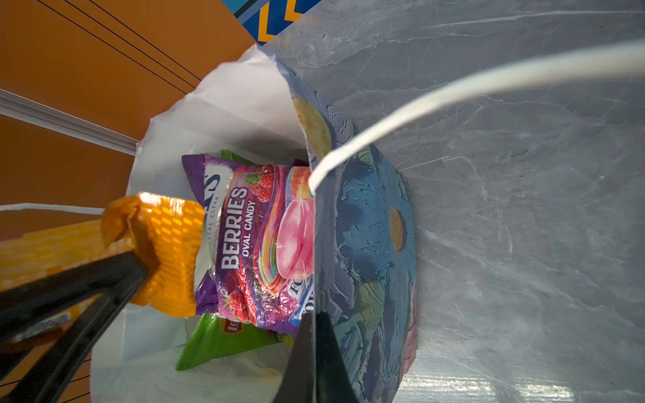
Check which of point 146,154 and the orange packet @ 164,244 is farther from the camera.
point 146,154
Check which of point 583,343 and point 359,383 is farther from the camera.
point 583,343
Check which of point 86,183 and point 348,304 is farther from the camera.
point 86,183
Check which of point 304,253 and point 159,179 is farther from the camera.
point 159,179
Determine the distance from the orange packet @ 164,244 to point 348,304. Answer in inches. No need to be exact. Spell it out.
four inches
